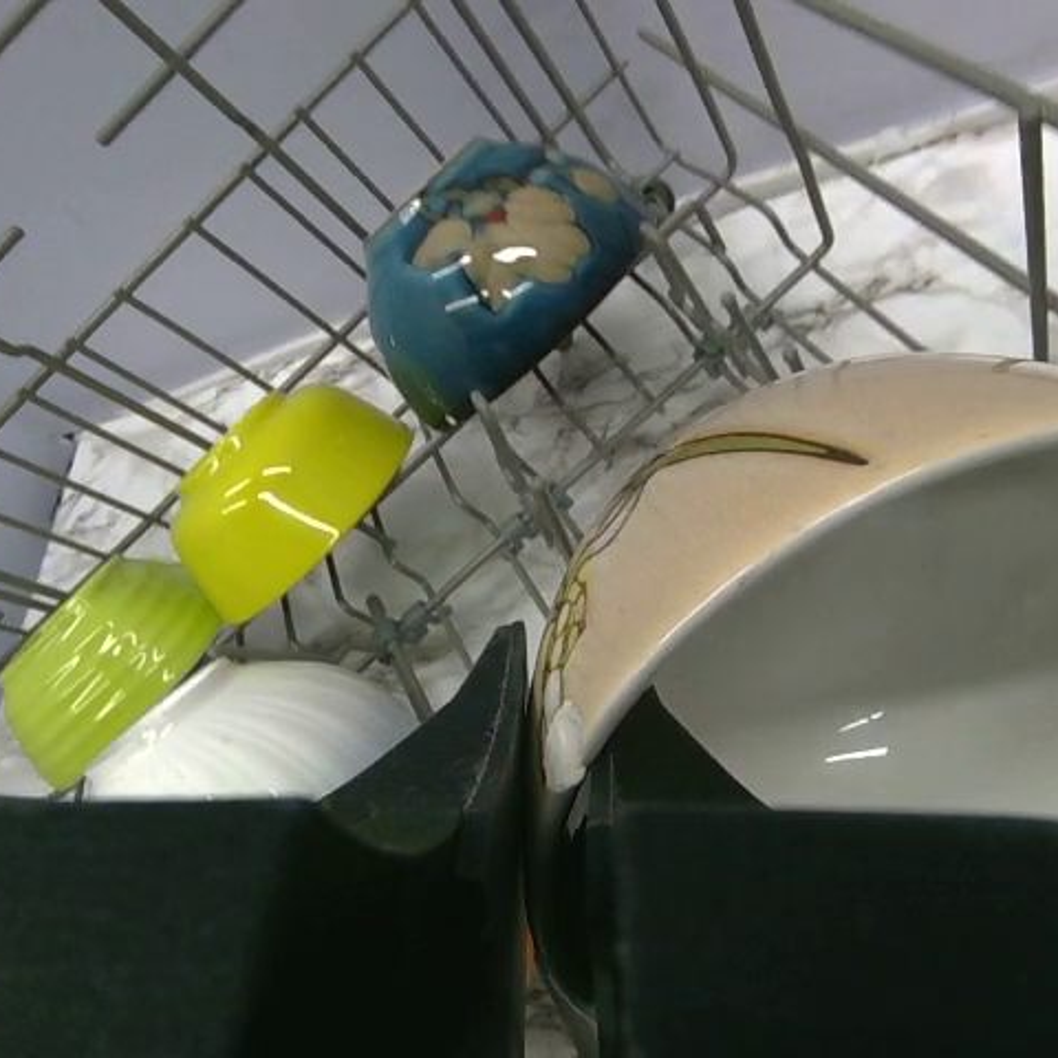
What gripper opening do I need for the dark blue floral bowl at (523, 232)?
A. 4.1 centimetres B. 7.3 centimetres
B.

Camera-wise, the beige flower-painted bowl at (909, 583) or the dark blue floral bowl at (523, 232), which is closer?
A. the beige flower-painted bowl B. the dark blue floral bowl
A.

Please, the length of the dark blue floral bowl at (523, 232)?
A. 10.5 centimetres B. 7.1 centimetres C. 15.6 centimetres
A.

